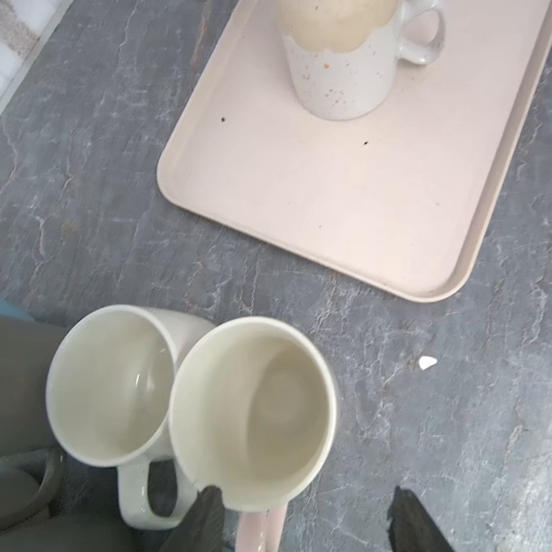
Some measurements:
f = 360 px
What is the separation between the fingertips and the white speckled mug near 342,20? about 26cm
What lateral correction lines the TCP up with the pale pink rectangular tray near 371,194? right by 5cm
lateral delta fingertips to the plain white glossy mug near 118,357 left by 12cm
Tool tip moves 10cm along its heading. Still short of the pale pink rectangular tray afterwards? yes
What forward advance puts the fingertips level with the plain white glossy mug near 118,357? about 13cm
